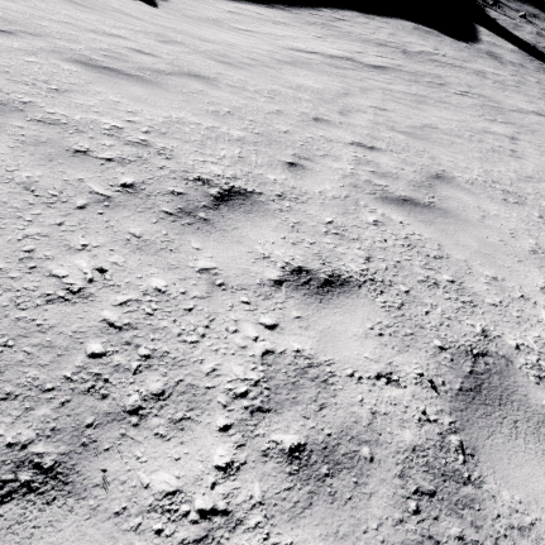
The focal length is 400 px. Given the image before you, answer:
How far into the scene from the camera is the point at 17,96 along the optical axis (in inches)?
129

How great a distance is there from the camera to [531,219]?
19.0ft

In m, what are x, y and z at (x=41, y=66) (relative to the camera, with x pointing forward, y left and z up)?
(4.12, 2.58, 2.30)

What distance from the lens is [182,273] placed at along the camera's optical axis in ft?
7.83

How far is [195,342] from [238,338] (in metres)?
0.24

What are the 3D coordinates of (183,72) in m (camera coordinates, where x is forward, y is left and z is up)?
(6.21, 1.45, 3.27)

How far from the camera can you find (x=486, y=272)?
394 cm

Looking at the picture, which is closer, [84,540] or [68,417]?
[84,540]

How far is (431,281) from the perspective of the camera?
343 cm

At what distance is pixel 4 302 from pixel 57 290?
0.23 metres

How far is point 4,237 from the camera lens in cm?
202

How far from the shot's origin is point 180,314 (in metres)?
2.15

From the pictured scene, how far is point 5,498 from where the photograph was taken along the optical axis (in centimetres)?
129

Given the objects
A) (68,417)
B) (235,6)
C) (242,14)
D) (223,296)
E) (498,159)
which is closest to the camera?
(68,417)

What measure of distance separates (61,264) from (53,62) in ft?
12.1

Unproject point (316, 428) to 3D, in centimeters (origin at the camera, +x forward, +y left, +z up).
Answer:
(195, -19, -70)

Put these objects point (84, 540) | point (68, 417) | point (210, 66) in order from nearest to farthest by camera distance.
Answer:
point (84, 540)
point (68, 417)
point (210, 66)

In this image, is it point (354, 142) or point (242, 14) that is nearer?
point (354, 142)

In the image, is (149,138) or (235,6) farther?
(235,6)

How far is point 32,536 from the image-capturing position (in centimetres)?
126

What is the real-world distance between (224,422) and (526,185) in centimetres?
771

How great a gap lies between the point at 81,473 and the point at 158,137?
120 inches

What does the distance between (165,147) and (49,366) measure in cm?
245
